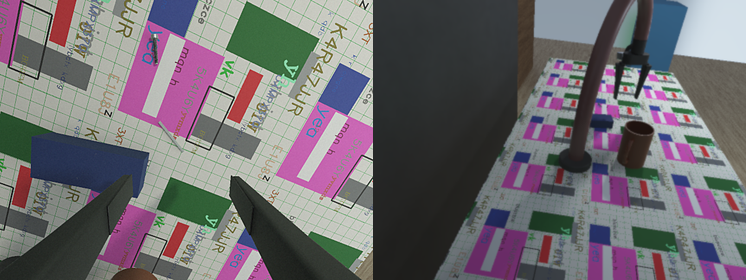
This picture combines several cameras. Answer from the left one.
Guess how far the block at pixel column 85, row 162 is from the lens.
Options: 9.1cm | 34.3cm | 4.7cm | 17.6cm
17.6cm

Say which is more distant from the camera: the bolt at pixel column 154, row 39 or the spot at pixel column 235, row 270.
Options: the bolt at pixel column 154, row 39 | the spot at pixel column 235, row 270
the spot at pixel column 235, row 270

What depth does the camera see the spot at pixel column 139, row 189 at?
Options: 18.4cm | 8.8cm | 4.2cm | 2.0cm
18.4cm

